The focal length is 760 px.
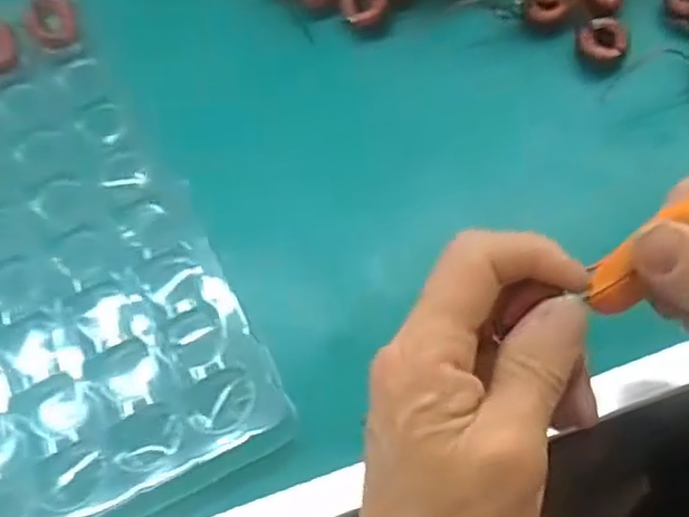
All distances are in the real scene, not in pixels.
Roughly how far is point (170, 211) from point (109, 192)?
3.1cm

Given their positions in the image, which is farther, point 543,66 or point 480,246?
point 543,66

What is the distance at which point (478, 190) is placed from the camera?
1.321 feet

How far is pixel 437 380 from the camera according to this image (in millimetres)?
218

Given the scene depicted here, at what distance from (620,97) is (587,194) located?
0.053 metres

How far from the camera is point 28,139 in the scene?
1.367ft

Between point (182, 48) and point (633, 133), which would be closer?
point (633, 133)

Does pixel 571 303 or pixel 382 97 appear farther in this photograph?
pixel 382 97

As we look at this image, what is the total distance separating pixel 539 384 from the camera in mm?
223

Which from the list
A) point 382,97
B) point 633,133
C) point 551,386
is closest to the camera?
point 551,386

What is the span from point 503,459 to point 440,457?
0.058 feet

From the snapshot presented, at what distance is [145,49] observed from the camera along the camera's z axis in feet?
1.398

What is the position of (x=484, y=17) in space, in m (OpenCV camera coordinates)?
(0.077, -0.132, 0.421)

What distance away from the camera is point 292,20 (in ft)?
1.407

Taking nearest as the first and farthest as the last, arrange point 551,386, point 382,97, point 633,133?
point 551,386
point 633,133
point 382,97

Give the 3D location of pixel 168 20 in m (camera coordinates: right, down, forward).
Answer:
(-0.093, -0.127, 0.430)

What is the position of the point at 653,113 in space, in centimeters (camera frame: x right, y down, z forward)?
(16.0, -7.5, 38.5)

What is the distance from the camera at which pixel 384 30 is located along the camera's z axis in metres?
0.427

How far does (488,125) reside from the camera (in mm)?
405

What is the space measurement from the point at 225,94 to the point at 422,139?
0.108 meters

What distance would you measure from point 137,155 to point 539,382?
0.260 m

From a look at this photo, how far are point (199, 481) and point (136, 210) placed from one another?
139 millimetres

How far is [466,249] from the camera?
0.231m
